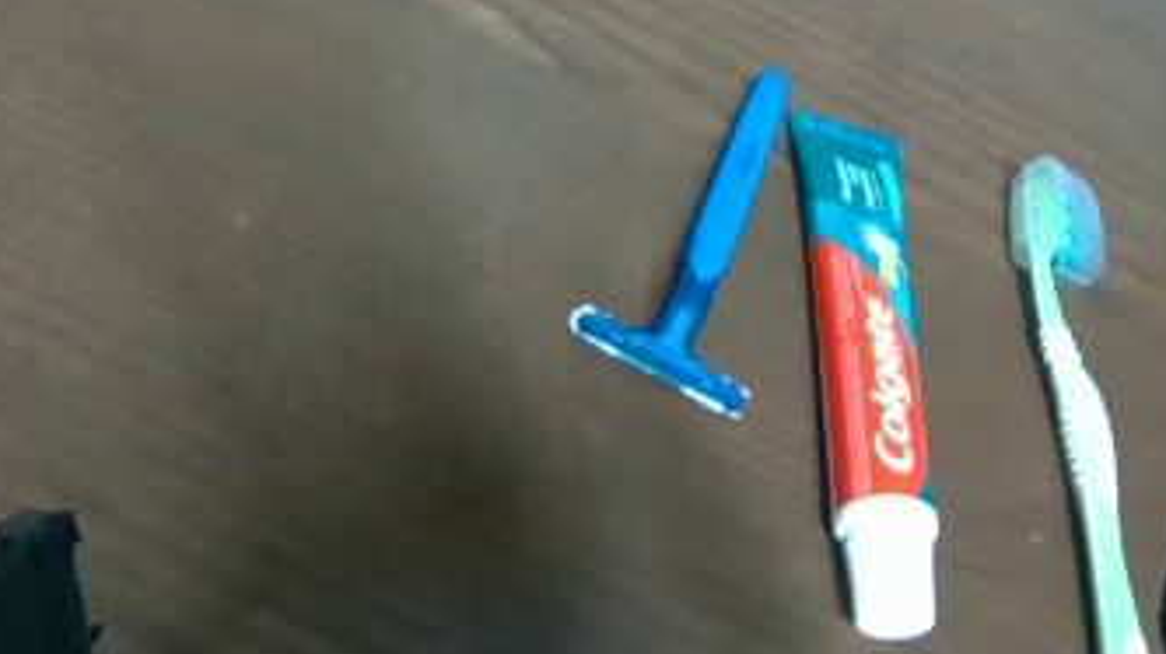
- Any idea how wide the toothpaste tube located at (849, 159) is? Reply in plain English.
- The toothpaste tube located at (849, 159) measures 2.2 cm across.
- Order the blue razor and the toothpaste tube located at (849, 159) by distance to the camera: which is closest? Reply in plain English.
- Comparing the blue razor with the toothpaste tube located at (849, 159), the nearer to the camera is the blue razor.
